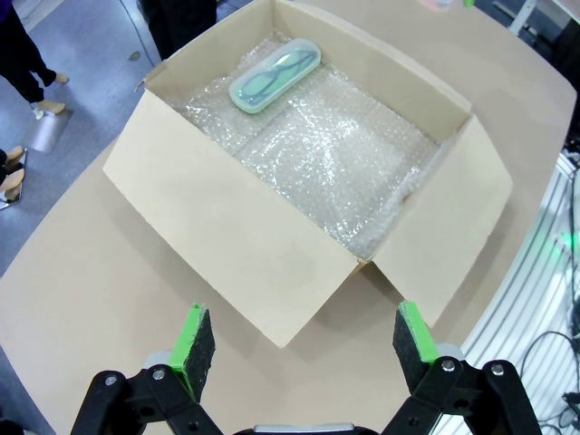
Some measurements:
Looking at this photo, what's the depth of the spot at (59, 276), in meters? About 0.406 m.
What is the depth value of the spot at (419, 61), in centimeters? 51.5 cm or so.
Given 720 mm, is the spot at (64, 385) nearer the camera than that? yes
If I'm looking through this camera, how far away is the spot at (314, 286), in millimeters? 324 mm, roughly.
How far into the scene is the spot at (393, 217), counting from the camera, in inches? I'd say 14.7 in.
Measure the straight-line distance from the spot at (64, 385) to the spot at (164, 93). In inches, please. Best guess: 17.8 in.
